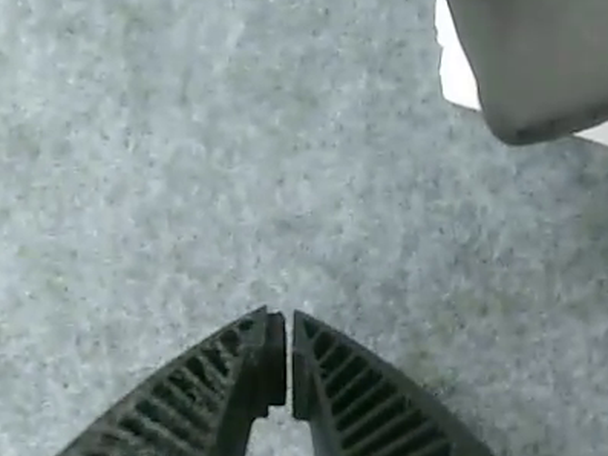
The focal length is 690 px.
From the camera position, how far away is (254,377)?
118mm

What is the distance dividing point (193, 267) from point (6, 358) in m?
0.043

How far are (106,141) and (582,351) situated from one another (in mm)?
101

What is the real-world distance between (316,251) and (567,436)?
57mm

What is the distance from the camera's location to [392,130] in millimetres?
134

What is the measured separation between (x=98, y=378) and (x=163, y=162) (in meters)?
0.045

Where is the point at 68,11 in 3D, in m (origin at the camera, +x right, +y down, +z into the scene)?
(-0.049, -0.045, 0.148)

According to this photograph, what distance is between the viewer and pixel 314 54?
138 millimetres

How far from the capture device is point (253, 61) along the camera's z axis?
140mm

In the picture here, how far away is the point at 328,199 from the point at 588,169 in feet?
0.160

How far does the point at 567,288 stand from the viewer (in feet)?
0.413

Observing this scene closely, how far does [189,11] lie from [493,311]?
85mm

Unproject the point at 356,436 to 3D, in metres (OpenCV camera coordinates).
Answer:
(0.008, 0.030, 0.100)

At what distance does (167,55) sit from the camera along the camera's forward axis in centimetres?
14.3

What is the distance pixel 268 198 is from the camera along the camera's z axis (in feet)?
0.449

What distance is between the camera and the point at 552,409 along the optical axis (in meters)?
0.124

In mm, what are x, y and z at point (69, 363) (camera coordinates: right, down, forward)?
(-47, 27, 142)

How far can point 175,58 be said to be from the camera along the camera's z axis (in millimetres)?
143
